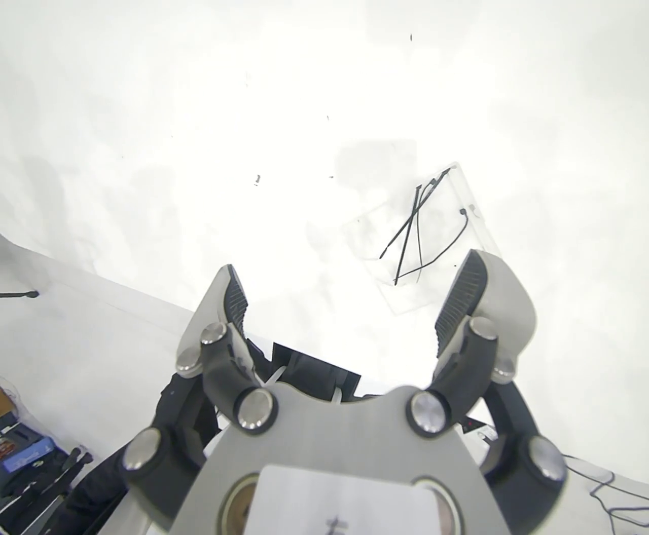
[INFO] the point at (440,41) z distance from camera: 155 millimeters
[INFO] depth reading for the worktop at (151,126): 233 millimeters
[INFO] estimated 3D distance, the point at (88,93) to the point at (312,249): 286 millimeters
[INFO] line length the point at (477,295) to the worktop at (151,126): 323 millimeters
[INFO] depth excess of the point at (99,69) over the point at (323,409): 165 millimeters
